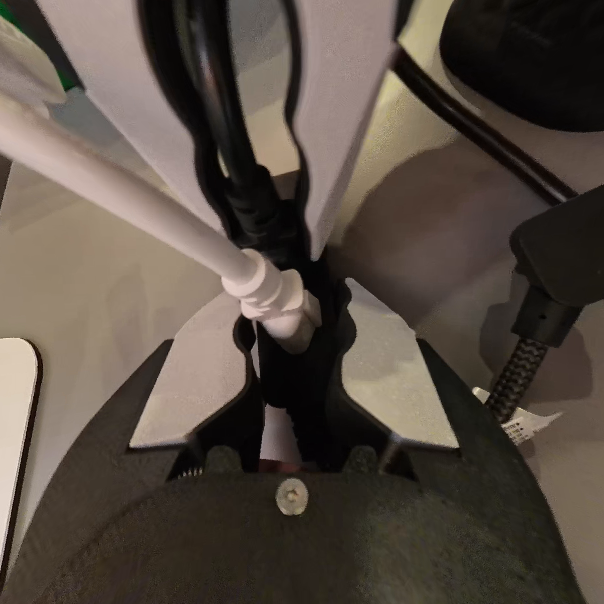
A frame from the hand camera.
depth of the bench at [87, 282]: 191 millimeters.
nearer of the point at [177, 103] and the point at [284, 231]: The point at [177, 103].
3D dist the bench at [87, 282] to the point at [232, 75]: 190 millimeters.
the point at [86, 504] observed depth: 49 millimeters.
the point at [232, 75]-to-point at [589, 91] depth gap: 64 millimeters.
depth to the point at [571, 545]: 103 millimeters.
